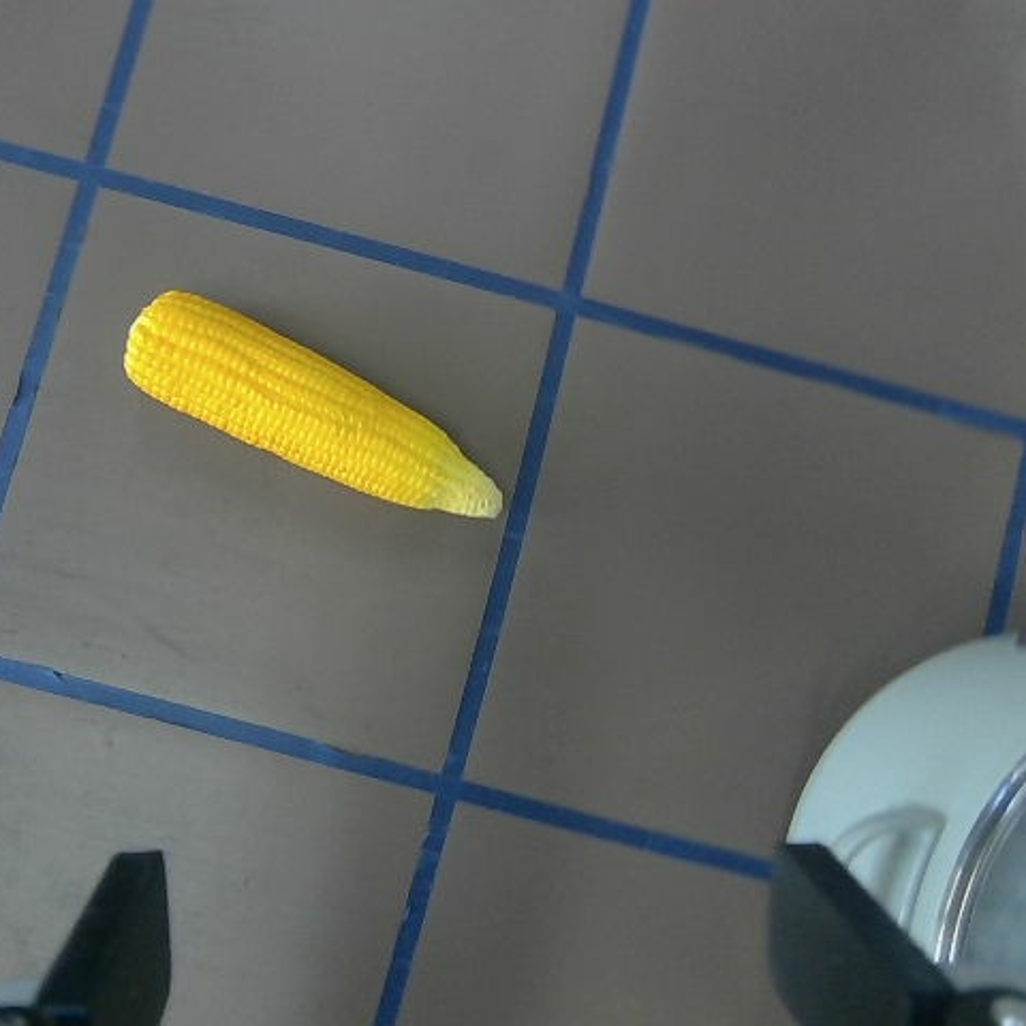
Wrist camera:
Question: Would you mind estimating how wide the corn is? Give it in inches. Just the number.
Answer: 1.8

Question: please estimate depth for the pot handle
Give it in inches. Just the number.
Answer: 14.4

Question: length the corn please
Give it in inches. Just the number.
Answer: 7.1

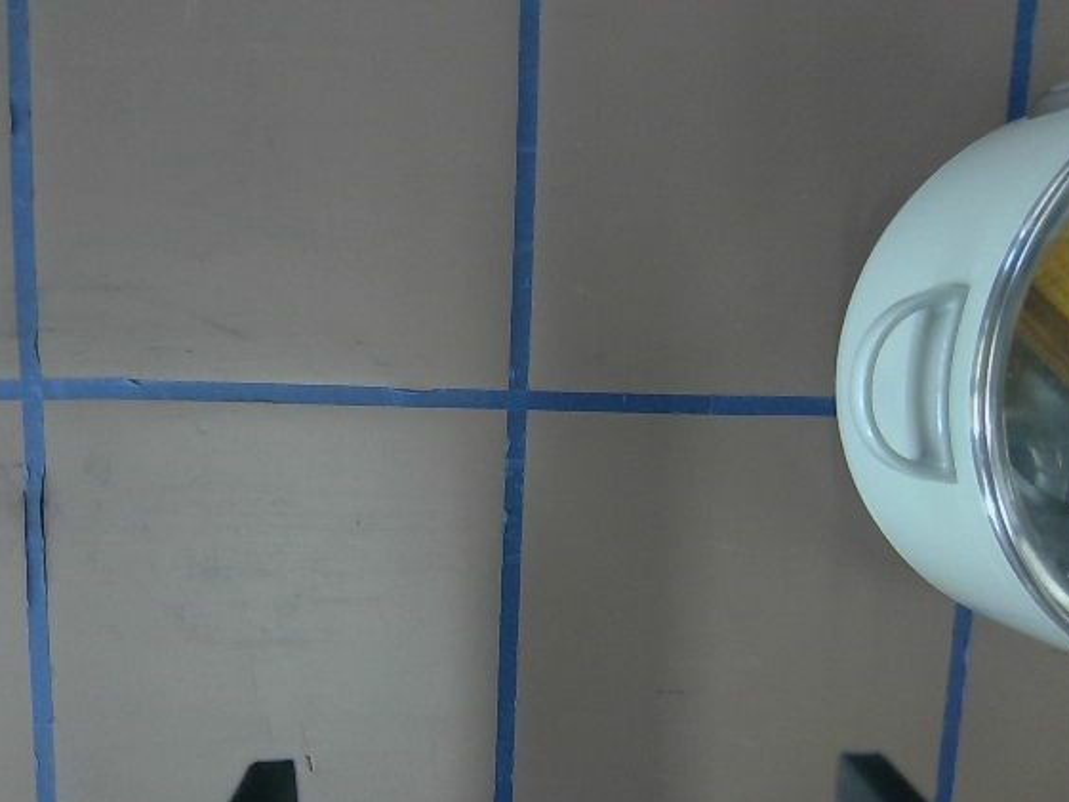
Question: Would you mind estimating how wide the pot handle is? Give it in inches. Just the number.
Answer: 1.4

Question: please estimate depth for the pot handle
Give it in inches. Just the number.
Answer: 12.8

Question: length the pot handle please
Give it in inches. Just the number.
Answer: 2.5

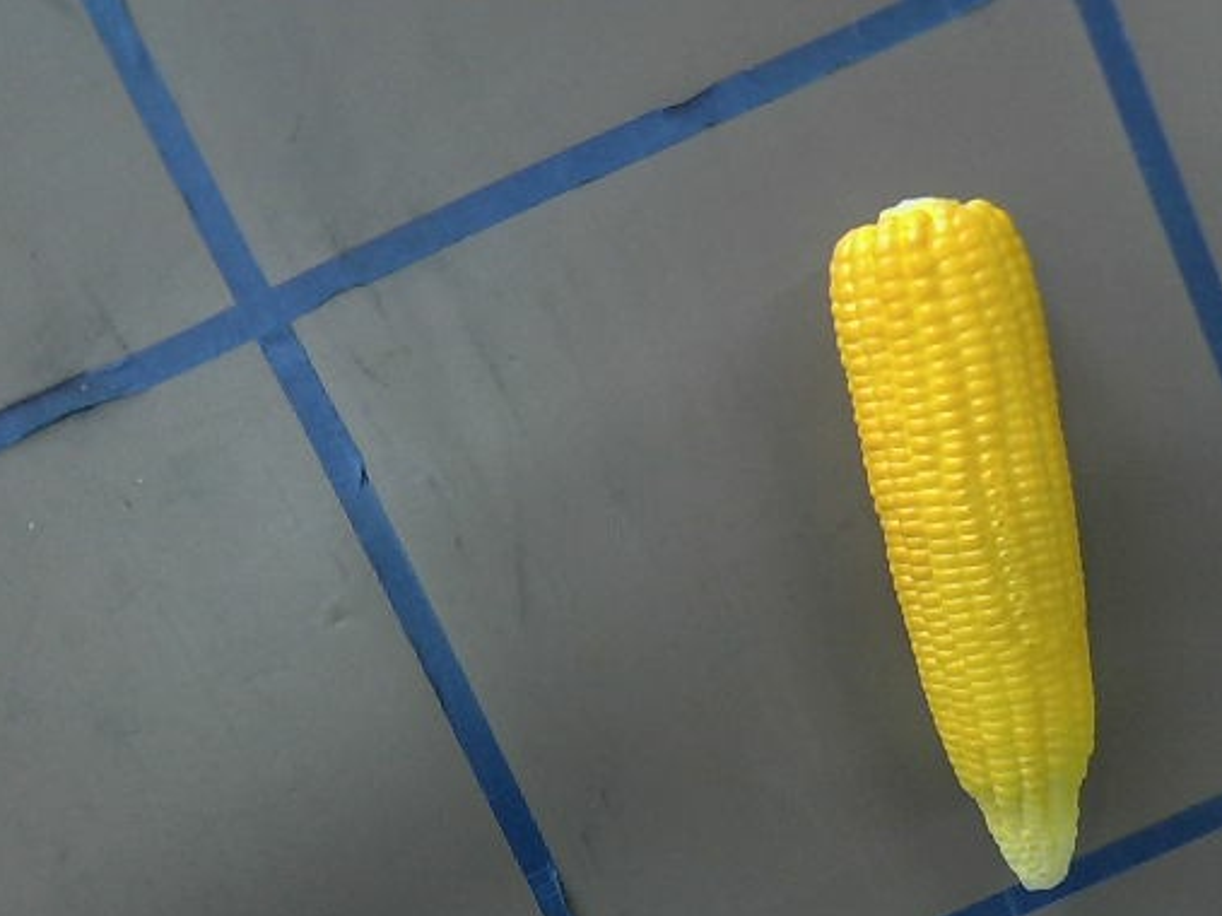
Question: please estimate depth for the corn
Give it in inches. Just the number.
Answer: 10.4

